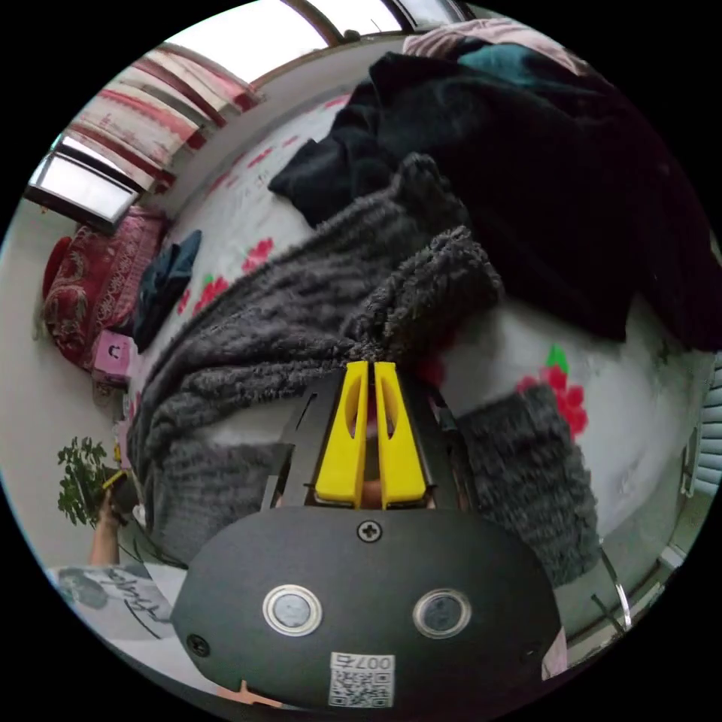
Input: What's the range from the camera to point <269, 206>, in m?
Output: 0.438 metres.
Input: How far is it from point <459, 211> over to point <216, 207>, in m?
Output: 1.104 metres.
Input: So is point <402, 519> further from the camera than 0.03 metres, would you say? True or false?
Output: True.
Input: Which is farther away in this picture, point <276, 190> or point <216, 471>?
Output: Point <276, 190>.
